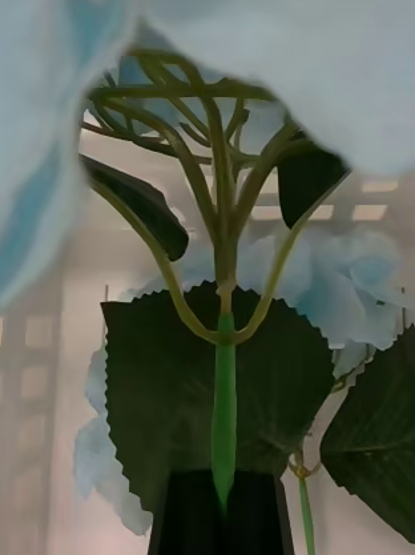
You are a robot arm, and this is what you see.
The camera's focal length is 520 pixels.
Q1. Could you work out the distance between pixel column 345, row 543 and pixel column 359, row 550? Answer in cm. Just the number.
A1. 0.7

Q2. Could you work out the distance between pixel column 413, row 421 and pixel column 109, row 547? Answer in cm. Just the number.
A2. 16.8

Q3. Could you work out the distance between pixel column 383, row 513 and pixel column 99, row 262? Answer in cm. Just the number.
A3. 18.8

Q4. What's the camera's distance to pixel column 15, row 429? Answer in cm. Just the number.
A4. 28.1

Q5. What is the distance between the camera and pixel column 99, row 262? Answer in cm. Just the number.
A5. 30.0

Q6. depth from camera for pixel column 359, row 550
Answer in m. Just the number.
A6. 0.262

